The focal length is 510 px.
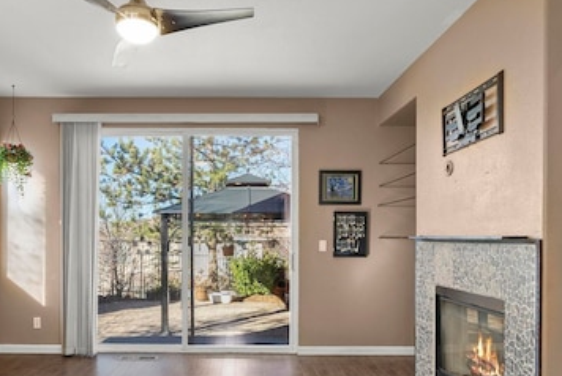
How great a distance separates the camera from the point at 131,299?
539cm

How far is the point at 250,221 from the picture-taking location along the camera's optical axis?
5527mm

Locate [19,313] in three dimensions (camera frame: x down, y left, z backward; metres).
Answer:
(1.34, 2.80, -5.13)

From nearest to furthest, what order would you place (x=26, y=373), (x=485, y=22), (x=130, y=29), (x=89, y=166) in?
1. (x=130, y=29)
2. (x=485, y=22)
3. (x=26, y=373)
4. (x=89, y=166)

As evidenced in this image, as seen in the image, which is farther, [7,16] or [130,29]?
[7,16]

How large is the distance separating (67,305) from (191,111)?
2441mm

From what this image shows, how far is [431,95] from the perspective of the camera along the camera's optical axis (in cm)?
415

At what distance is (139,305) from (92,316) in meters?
0.51

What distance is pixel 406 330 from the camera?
18.0ft

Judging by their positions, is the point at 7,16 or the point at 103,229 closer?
the point at 7,16

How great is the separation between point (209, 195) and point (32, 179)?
1899mm

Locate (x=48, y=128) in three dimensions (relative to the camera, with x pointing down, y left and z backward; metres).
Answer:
(-0.63, 2.50, -5.36)

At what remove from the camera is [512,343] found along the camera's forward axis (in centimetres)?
279

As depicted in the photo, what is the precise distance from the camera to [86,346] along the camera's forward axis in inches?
200

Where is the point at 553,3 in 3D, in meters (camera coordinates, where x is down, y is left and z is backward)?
(-0.90, -1.34, -2.75)

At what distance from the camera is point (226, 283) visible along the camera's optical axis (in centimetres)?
545

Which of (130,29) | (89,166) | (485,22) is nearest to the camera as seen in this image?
(130,29)

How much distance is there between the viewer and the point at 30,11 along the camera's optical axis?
3351mm

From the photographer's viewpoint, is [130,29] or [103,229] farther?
[103,229]

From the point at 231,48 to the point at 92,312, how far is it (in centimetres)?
306

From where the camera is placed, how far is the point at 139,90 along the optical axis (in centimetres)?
518

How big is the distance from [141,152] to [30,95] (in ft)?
4.26

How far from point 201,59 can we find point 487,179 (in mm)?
2421
